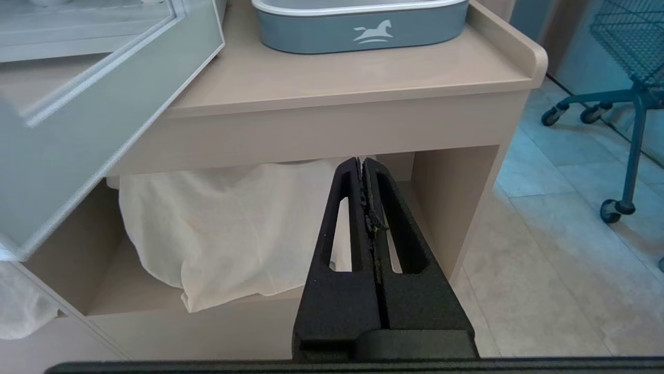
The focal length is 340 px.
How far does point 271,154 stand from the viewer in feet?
1.521

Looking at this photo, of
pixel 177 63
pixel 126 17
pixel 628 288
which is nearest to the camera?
pixel 177 63

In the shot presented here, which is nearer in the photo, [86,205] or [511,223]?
[86,205]

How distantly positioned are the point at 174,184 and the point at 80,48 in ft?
0.815

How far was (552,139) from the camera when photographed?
1700 mm

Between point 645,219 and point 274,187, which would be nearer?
point 274,187

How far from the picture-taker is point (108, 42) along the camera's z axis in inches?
18.91

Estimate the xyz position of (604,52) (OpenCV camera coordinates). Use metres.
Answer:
(1.448, -0.714, 1.764)

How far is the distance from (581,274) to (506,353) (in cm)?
46.1

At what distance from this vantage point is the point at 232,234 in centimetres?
68.2

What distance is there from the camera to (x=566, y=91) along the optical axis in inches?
79.11

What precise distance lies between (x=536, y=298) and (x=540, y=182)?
0.600 meters

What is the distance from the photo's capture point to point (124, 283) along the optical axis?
779 millimetres

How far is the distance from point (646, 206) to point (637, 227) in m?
0.149

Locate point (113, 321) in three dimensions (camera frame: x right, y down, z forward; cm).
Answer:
(-49.5, 30.5, 74.8)

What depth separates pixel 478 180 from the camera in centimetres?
55.9

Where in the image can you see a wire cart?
(630, 47)

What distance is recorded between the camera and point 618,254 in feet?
4.078
